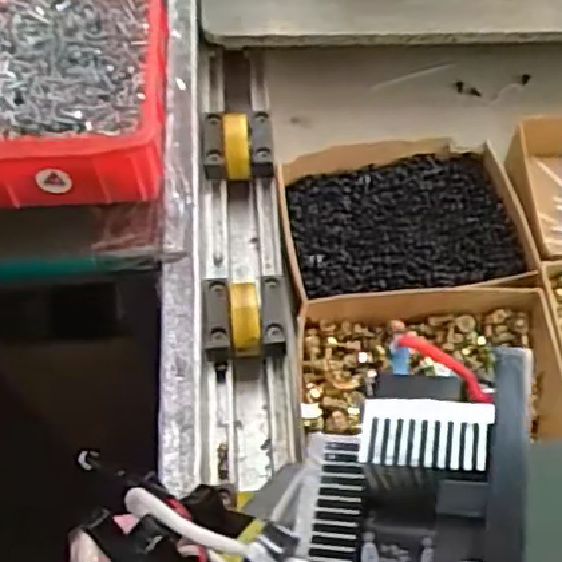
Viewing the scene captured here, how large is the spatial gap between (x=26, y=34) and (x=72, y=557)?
1.200 ft

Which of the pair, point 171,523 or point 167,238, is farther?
point 167,238

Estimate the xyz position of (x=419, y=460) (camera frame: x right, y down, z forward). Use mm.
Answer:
(50, 65, 277)

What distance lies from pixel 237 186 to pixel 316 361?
6.91 inches

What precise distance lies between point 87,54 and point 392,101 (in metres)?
0.27

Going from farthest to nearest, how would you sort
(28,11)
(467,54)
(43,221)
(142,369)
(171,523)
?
1. (142,369)
2. (467,54)
3. (28,11)
4. (43,221)
5. (171,523)

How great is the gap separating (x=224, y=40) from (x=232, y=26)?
0.01 meters

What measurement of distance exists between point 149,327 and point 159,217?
1.281 feet

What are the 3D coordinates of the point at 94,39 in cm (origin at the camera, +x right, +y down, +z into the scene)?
(-12.9, -16.8, 58.3)

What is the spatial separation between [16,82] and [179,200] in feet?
0.46

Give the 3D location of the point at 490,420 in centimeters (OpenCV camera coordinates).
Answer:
(7.6, 5.1, 27.6)

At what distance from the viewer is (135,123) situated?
53.7 cm

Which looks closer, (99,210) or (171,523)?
(171,523)

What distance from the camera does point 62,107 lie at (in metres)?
0.54

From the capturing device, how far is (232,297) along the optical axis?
1.682ft

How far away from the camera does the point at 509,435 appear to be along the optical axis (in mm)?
268

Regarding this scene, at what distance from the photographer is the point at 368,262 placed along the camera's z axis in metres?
0.57

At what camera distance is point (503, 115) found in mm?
694

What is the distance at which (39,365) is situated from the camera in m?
0.94

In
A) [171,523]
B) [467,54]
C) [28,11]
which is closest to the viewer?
[171,523]

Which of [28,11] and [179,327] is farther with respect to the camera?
[28,11]

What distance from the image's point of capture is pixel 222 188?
0.61m

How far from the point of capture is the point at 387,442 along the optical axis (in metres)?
0.28
